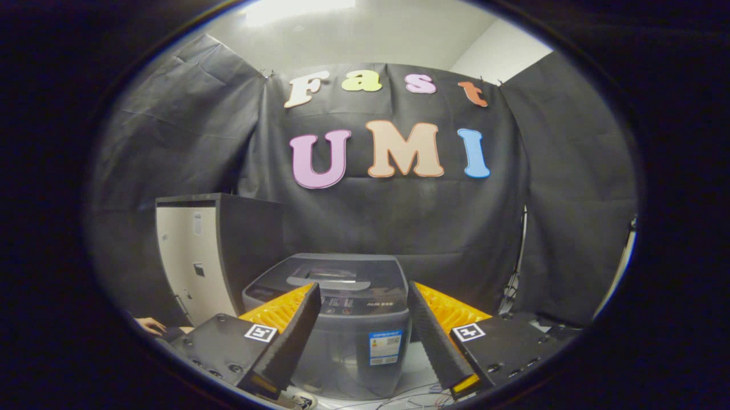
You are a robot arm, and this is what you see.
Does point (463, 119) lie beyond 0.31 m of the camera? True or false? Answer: true
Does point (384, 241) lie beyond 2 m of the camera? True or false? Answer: false
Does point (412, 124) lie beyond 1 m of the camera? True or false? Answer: false
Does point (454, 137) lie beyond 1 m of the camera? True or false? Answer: false
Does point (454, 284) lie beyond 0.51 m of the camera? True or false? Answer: true
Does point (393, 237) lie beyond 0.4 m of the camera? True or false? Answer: true
